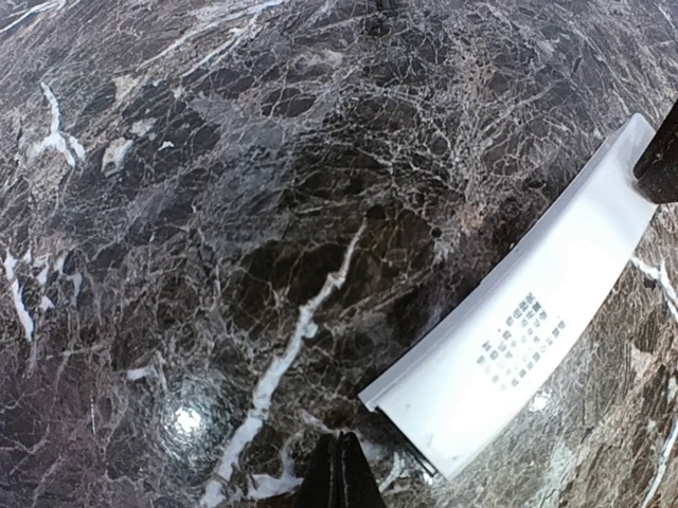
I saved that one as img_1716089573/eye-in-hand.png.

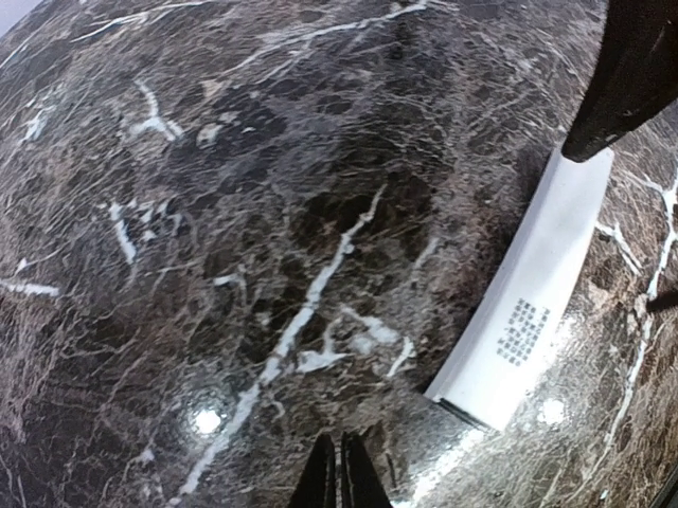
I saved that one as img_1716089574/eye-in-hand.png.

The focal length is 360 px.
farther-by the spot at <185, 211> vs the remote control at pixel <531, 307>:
4.6 centimeters.
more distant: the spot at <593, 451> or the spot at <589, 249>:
The spot at <589, 249>.
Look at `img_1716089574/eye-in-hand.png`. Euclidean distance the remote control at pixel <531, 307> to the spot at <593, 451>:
9.4 centimeters.
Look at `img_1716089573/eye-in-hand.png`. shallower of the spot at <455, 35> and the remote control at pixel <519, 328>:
The remote control at pixel <519, 328>.
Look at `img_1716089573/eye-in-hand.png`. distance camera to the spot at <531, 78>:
13.3 centimeters.
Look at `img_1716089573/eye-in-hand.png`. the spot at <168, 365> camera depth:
10.4 centimeters.
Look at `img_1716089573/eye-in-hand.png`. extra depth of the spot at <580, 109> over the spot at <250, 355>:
2.5 centimeters.
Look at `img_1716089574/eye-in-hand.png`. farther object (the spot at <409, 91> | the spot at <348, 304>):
The spot at <409, 91>.
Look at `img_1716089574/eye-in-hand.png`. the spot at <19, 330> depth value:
15.7 centimeters.
